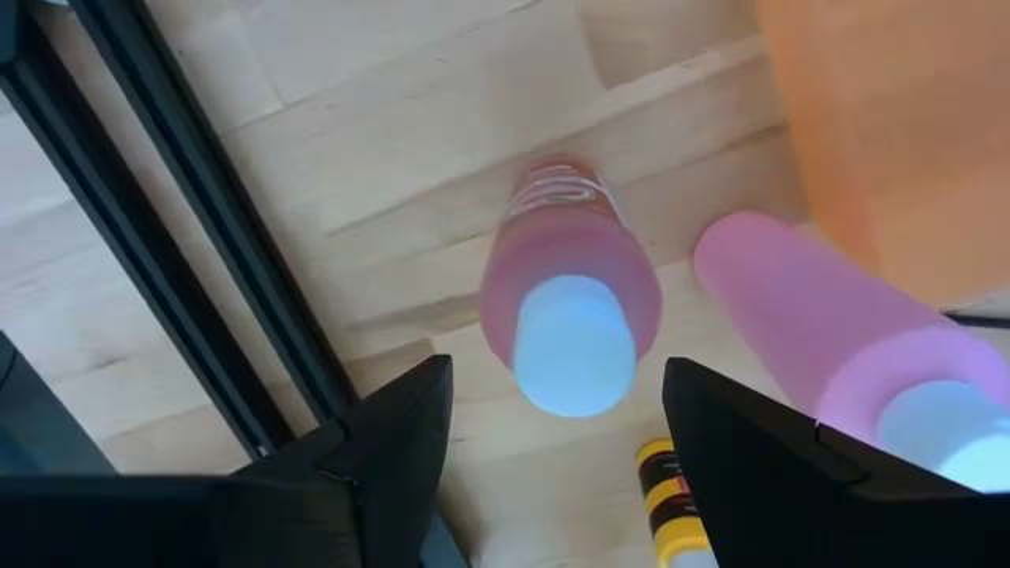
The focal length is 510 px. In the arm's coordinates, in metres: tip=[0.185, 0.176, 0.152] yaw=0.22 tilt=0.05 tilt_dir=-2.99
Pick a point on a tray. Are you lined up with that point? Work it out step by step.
Tray: at (898, 127)
Where the gripper would land: (556, 374)
Offset right in the picture ≈ 0.164 m
Offset up in the picture ≈ 0.046 m
Picture right, in the arm's axes = (cos(yaw), sin(yaw)) = (cos(0.22), sin(0.22)) = (0.976, 0.218)
Picture up, in the arm's axes = (-sin(yaw), cos(yaw)) = (-0.218, 0.976)
Move = offset right * picture right + offset up * picture up = 0.164 * (0.976, 0.218) + 0.046 * (-0.218, 0.976) = (0.150, 0.081) m
New position = tip + move = (0.185, 0.176) + (0.150, 0.081) = (0.335, 0.257) m
Distance to move = sqrt(0.150^2 + 0.081^2) = 0.170 m
Lined up (within 0.02 m)? 0.170 >= 0.02, so no
